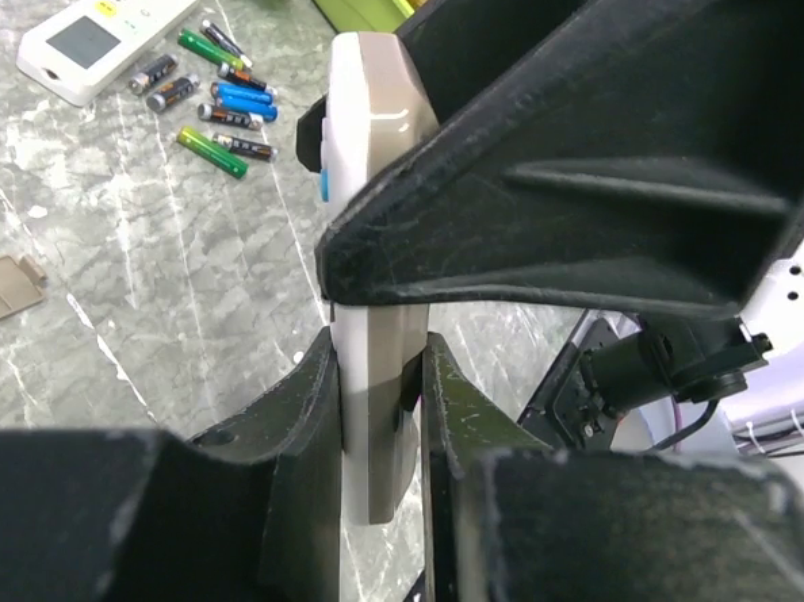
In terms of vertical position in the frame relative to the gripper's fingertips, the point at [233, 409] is further down.
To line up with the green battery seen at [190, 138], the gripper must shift left.
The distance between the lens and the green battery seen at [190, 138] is 0.311 m.
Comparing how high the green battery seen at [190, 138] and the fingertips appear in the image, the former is higher.
